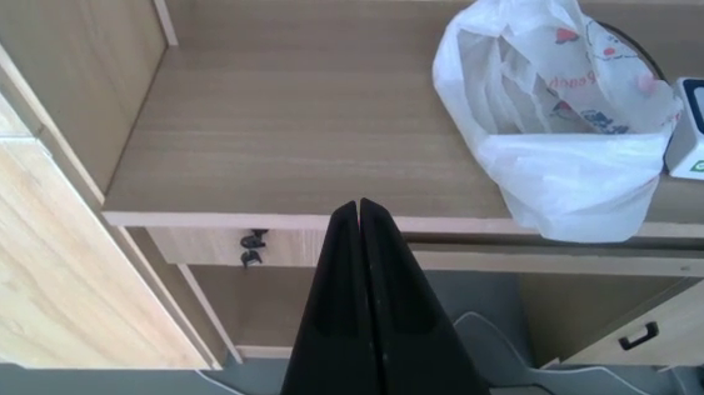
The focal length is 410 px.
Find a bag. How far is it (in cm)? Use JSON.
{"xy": [555, 113], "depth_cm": 55.5}
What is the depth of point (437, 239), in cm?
56.0
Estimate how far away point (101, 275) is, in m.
0.591
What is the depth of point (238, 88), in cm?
59.0
